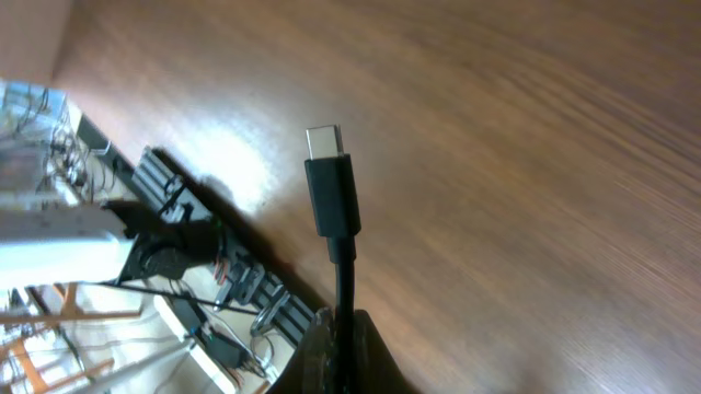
In this image, the depth of pixel <122, 128> is roughly 0.62 metres.
As for pixel <423, 332> and pixel <87, 166>, the farther away is pixel <87, 166>.
The nearer to the camera, of pixel <231, 38> and pixel <45, 175>, is pixel <231, 38>.
